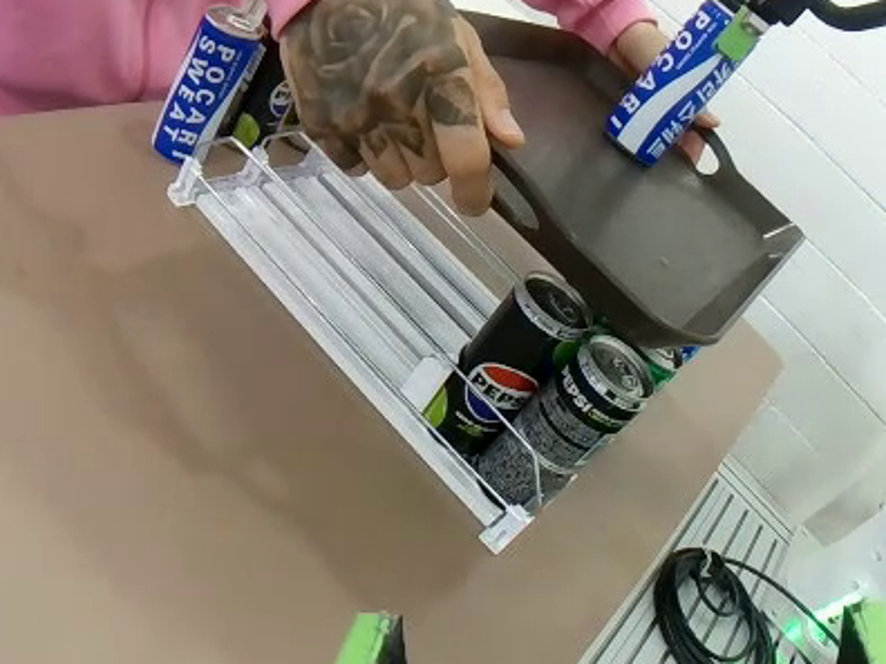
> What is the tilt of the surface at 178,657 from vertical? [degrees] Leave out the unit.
90
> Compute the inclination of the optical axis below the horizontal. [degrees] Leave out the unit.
34
